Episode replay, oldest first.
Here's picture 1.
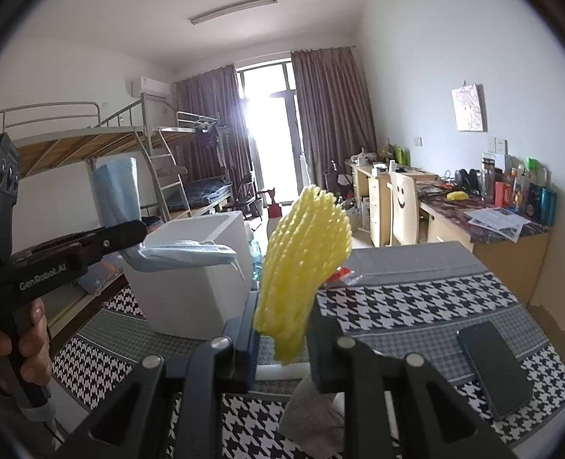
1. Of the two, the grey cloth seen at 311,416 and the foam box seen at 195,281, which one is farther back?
The more distant is the foam box.
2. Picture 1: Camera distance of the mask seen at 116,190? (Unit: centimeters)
I'd say 12.9 centimetres.
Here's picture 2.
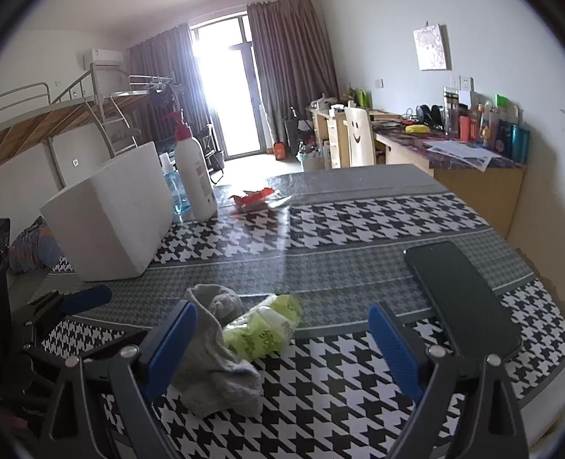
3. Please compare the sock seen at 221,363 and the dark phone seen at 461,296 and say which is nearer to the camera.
The sock is closest.
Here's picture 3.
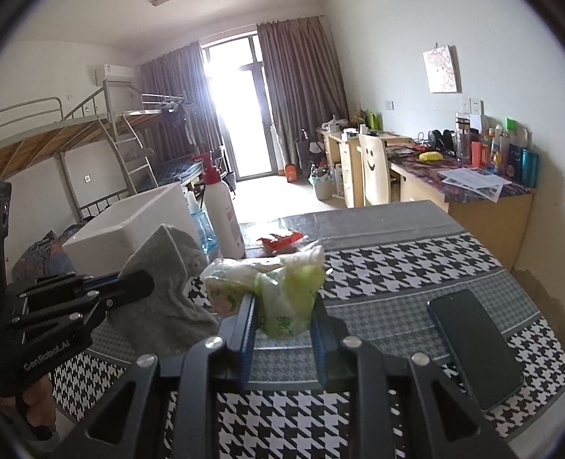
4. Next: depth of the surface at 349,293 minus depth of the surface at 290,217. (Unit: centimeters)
-24.6 centimetres, approximately.
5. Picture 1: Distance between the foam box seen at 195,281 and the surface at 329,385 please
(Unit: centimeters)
Looks like 26.3 centimetres.
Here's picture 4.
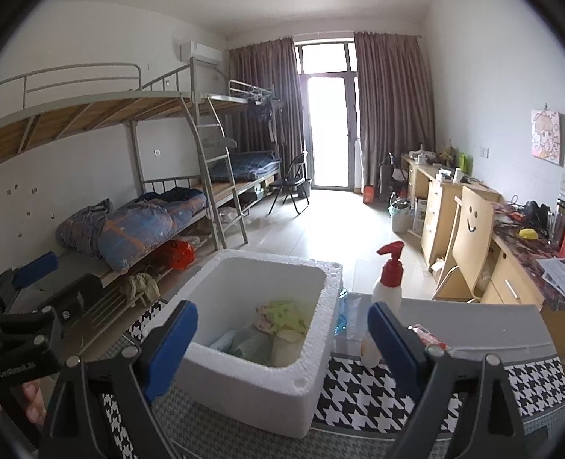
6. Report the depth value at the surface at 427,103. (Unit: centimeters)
255.4 centimetres from the camera.
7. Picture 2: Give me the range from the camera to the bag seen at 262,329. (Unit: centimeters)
I'd estimate 16.2 centimetres.
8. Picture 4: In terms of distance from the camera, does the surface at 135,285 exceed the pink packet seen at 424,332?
Yes
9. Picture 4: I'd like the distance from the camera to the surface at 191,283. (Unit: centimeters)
I'd say 25.5 centimetres.
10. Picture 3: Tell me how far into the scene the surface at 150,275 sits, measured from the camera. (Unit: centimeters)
Around 14.4 centimetres.
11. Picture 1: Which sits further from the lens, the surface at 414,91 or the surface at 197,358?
My answer is the surface at 414,91.
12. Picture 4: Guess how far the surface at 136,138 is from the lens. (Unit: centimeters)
The camera is 204.3 centimetres from the surface at 136,138.
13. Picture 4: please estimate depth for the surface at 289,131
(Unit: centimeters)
Its depth is about 343.0 centimetres.
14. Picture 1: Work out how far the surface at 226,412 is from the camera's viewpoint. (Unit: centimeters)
About 20.6 centimetres.
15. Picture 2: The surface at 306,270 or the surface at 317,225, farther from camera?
The farther one is the surface at 317,225.
